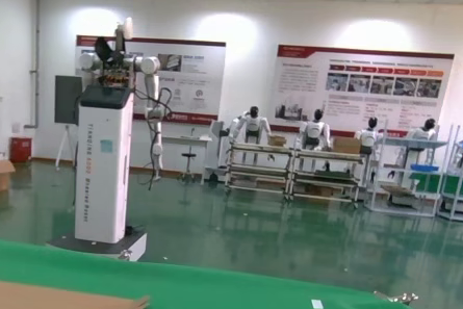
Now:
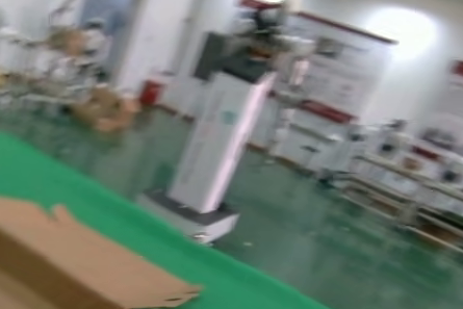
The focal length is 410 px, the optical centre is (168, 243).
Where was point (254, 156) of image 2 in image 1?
[141, 176]
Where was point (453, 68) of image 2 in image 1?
[278, 52]
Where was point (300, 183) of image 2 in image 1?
[189, 189]
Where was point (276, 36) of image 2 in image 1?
[123, 60]
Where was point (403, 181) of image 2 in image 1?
[275, 157]
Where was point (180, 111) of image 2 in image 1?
[55, 158]
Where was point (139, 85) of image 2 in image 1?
[6, 146]
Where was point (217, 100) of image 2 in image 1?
[90, 133]
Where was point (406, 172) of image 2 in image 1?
[274, 149]
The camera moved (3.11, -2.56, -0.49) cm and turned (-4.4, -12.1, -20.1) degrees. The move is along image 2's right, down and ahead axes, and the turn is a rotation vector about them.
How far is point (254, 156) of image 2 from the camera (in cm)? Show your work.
Match in image 1: (141, 176)
Lens distortion: small
Corrected for the turn = (141, 176) rotated by (4.4, 12.1, 20.1) degrees = (258, 152)
Shift in x = 258 - 254 = 4 px, too small to triangulate
Depth ≈ 581.6 cm
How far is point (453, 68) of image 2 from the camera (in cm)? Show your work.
Match in image 1: (278, 52)
Lens distortion: small
Corrected for the turn = (278, 52) rotated by (4.4, 12.1, 20.1) degrees = (459, 64)
Shift in x = 459 - 453 = 6 px, too small to triangulate
Depth ≈ 517.5 cm
